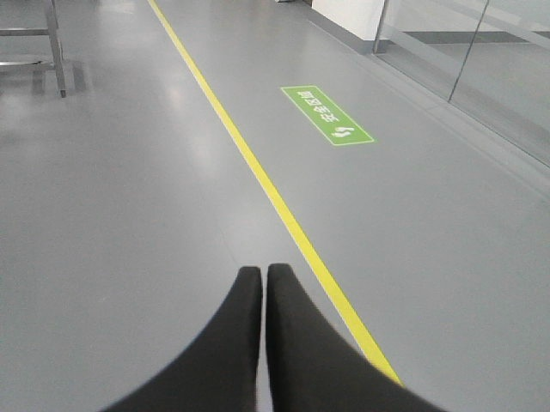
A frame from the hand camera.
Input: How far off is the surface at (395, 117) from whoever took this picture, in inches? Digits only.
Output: 101.9
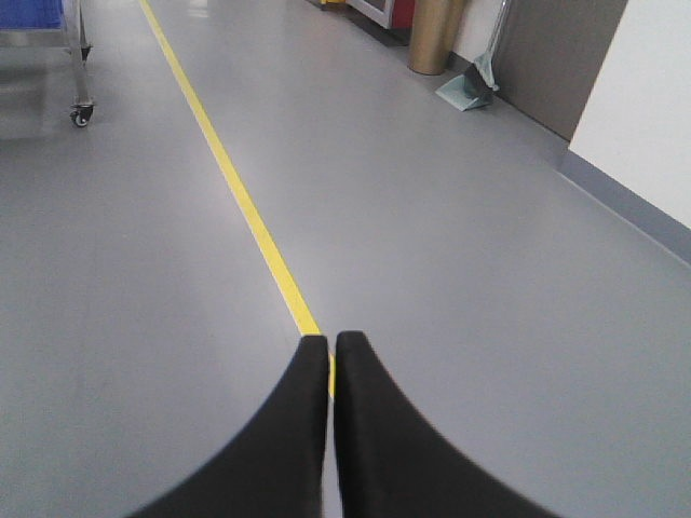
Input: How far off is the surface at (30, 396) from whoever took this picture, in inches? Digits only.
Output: 49.2
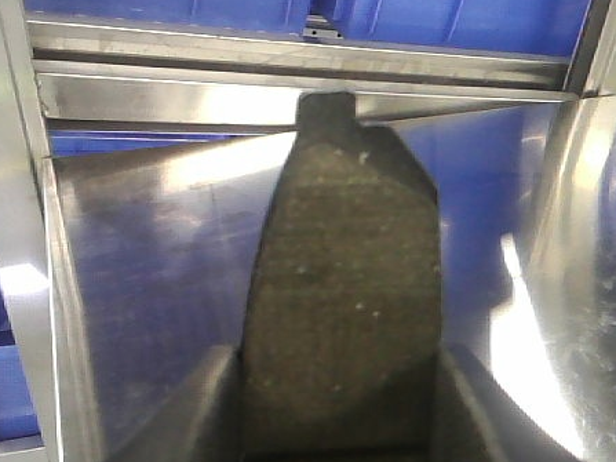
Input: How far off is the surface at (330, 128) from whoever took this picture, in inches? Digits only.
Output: 4.7
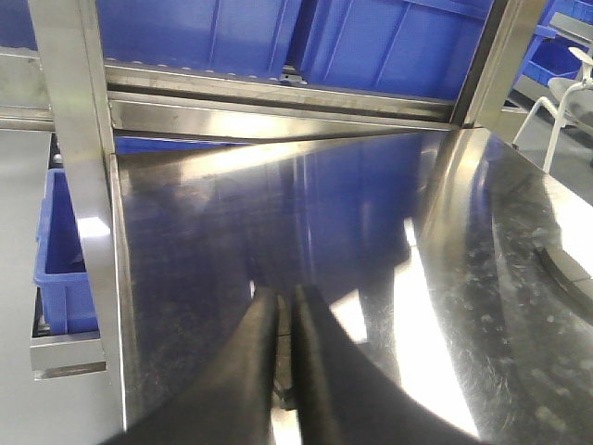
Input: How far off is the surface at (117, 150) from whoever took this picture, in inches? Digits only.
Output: 24.6
